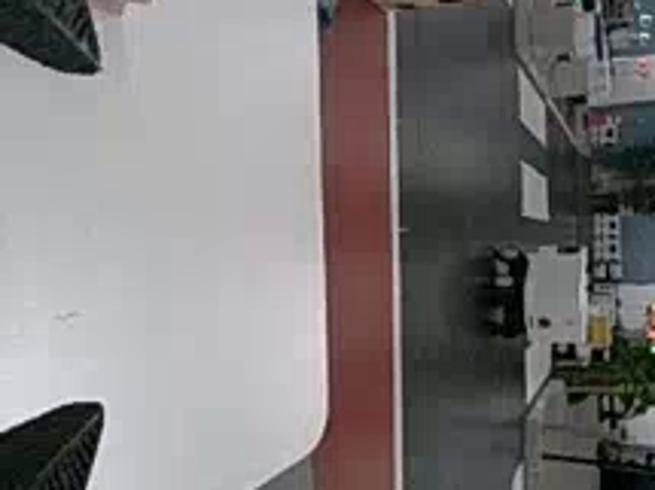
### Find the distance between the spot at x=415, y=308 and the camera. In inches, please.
135.4 in

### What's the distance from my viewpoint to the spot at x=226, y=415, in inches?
16.9 in

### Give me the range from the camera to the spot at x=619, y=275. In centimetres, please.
1215.0 cm

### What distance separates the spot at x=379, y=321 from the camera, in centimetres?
293.7 cm

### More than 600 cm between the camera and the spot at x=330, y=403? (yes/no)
no

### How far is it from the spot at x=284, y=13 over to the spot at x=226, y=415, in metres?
0.301 m

